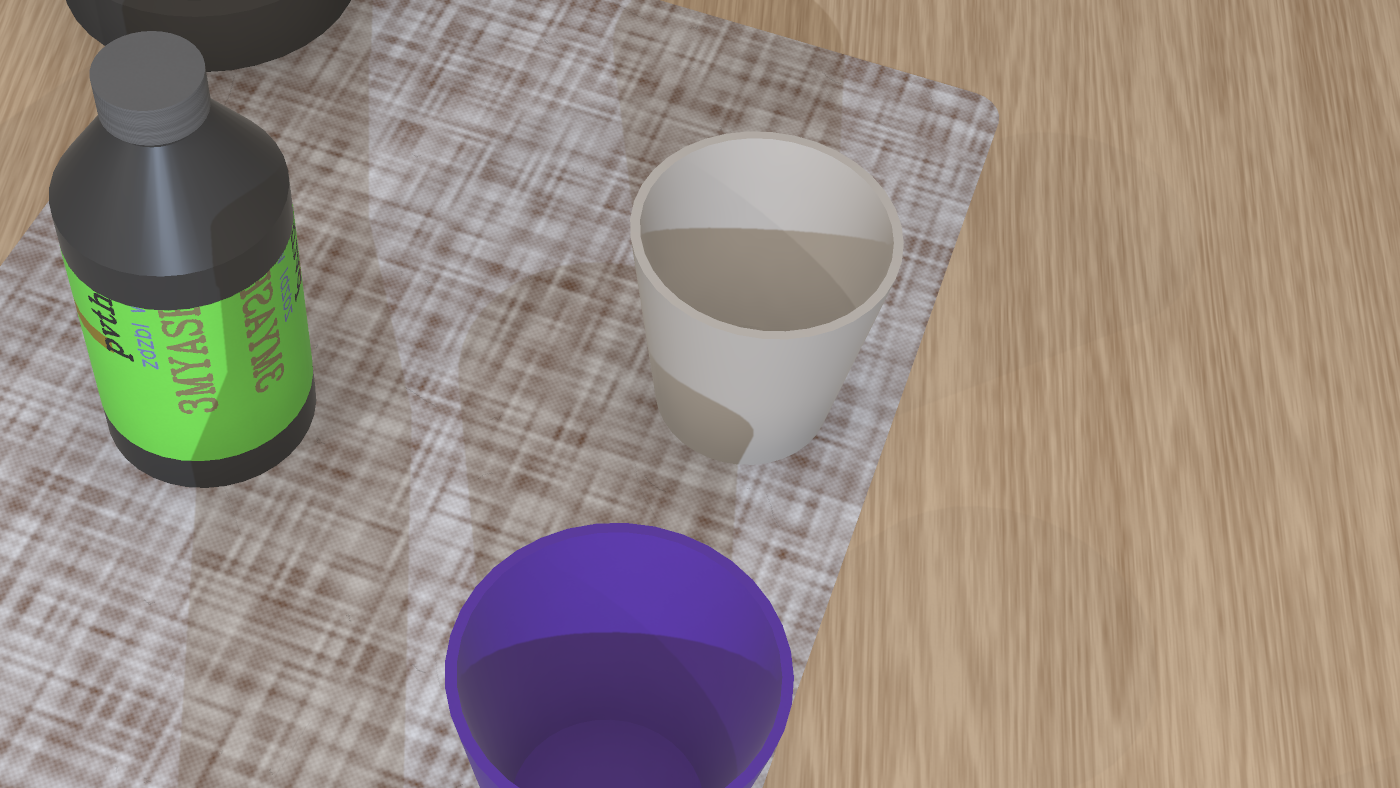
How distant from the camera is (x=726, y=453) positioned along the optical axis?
0.656 m

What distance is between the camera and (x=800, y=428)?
64.9cm

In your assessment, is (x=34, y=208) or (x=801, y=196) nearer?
(x=801, y=196)

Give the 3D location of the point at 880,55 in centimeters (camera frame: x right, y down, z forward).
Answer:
(6.9, -13.0, 78.2)

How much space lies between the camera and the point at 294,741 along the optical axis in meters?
0.591

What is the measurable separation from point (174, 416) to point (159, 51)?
118 mm

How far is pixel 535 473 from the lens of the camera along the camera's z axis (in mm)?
654

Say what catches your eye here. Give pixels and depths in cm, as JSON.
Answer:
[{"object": "bottle", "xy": [184, 270], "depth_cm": 55.9}]

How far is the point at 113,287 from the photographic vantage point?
565 millimetres

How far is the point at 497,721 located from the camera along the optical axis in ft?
1.838

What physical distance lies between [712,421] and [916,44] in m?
0.220

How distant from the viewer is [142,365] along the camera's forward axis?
1.941 ft

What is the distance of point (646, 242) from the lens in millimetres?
625

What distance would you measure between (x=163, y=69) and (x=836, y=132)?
0.944 feet

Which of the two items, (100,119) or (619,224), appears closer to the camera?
(100,119)

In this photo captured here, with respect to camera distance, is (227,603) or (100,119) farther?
(227,603)

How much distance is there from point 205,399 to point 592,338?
0.140 m

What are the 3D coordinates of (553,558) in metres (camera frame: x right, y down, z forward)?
(-0.039, 0.044, 0.542)
